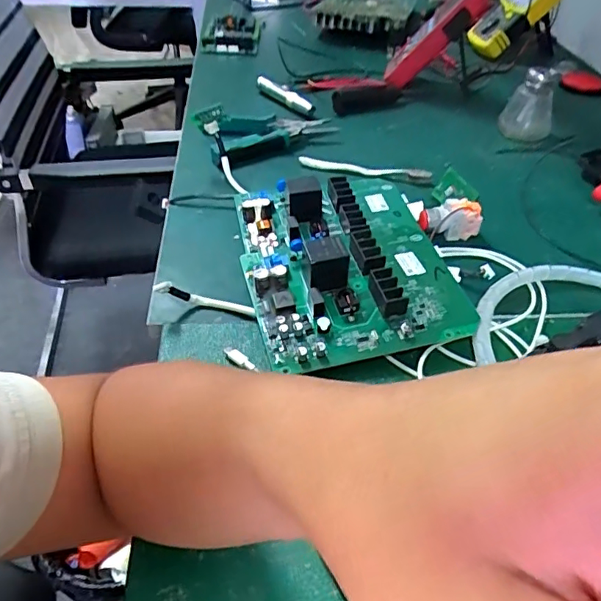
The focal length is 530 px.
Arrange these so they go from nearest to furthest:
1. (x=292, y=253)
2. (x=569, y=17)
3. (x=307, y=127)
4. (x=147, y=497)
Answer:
1. (x=147, y=497)
2. (x=292, y=253)
3. (x=307, y=127)
4. (x=569, y=17)

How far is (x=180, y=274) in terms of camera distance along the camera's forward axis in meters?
0.535

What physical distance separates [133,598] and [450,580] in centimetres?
28.6

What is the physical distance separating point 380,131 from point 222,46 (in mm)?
420

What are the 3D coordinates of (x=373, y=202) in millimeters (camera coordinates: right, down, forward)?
(84, -113, 609)

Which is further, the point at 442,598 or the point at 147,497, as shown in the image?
the point at 147,497

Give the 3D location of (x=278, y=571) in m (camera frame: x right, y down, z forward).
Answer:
(-0.013, 0.166, 0.323)

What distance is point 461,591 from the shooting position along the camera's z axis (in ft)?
0.284

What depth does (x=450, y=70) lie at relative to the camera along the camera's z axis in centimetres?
102.7

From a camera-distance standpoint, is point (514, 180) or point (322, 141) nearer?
point (514, 180)

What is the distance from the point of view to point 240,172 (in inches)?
27.66

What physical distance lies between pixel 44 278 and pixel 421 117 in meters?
0.781

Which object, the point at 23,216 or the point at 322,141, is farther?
the point at 23,216

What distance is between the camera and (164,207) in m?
0.628

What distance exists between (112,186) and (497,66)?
0.768 meters

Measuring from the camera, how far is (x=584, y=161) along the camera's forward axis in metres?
0.721

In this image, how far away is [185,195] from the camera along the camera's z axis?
641mm

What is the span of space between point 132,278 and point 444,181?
103.9 centimetres

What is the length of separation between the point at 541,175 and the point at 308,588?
56.6cm

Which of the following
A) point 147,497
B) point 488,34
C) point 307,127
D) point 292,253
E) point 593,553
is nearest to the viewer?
point 593,553

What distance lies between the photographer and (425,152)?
2.502ft

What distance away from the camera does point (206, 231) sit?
22.55 inches

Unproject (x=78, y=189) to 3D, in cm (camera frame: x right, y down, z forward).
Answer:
(-39.4, -19.6, 93.9)
